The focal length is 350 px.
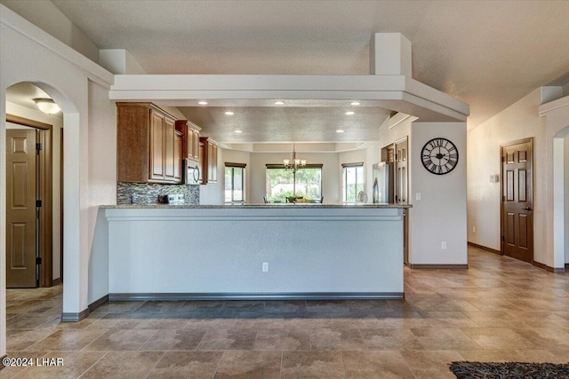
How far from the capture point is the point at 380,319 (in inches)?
127

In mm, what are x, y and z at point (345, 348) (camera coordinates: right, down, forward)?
(466, 1219, 2650)

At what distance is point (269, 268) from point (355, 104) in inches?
80.4

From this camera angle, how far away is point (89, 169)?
340 centimetres

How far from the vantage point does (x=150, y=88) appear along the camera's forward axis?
3658 millimetres

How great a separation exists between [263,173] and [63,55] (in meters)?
8.27

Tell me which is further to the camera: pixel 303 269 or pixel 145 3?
pixel 303 269

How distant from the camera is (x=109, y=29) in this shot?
3.47 m

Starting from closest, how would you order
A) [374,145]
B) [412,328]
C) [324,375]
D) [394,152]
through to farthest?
[324,375]
[412,328]
[394,152]
[374,145]

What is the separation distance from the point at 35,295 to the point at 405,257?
516 centimetres

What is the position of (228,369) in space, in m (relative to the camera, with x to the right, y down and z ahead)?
(-0.38, 1.22, 2.34)

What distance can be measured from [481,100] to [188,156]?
4.88m

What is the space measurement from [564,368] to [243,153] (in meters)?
9.27

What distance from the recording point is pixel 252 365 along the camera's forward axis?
2396 millimetres

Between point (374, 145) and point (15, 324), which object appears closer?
point (15, 324)

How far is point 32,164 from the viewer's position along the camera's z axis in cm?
433

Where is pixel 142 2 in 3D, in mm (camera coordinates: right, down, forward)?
(-1281, -1695, 3127)

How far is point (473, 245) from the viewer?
7617 millimetres

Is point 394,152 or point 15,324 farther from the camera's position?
point 394,152

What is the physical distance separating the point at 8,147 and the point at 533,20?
625 centimetres

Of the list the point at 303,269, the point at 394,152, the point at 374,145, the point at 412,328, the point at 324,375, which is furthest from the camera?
the point at 374,145

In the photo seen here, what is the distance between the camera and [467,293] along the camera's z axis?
4.08 meters

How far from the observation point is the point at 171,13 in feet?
10.7
